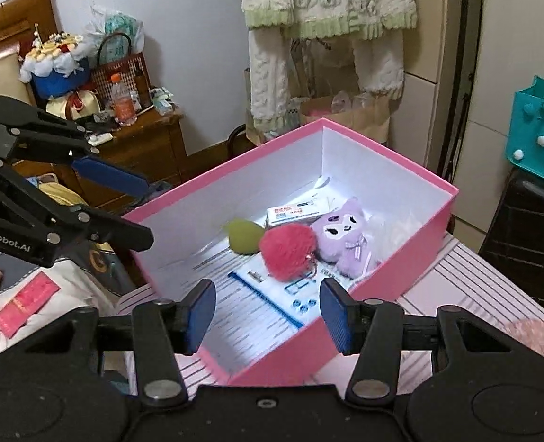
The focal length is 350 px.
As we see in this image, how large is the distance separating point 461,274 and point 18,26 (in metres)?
1.414

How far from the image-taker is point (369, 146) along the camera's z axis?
0.400 meters

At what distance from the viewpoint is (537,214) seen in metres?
0.692

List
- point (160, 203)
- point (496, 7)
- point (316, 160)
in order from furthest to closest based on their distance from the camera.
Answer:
point (496, 7) → point (316, 160) → point (160, 203)

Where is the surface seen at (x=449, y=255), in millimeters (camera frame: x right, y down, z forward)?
(223, 45, 403)

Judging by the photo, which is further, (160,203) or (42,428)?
(160,203)

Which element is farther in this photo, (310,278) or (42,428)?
(310,278)

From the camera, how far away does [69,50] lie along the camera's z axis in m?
0.897

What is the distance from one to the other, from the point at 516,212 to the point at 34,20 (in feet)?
5.282

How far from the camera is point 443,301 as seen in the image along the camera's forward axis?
35.7 centimetres

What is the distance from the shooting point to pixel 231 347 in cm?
33.7

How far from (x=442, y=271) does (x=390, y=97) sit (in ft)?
3.248

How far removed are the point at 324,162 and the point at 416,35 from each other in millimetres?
892

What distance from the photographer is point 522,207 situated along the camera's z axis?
722 millimetres

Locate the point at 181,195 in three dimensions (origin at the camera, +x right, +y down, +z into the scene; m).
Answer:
(-0.095, -0.027, 0.364)

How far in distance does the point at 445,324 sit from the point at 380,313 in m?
0.020

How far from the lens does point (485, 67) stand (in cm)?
80.7

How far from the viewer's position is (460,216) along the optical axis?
115.3cm

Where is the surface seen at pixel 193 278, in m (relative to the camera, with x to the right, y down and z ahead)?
(-0.090, 0.067, 0.401)

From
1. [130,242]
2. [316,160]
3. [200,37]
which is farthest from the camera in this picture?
[200,37]

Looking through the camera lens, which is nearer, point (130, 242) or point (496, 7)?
point (130, 242)

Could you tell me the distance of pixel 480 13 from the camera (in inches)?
29.54

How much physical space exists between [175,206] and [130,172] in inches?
4.96
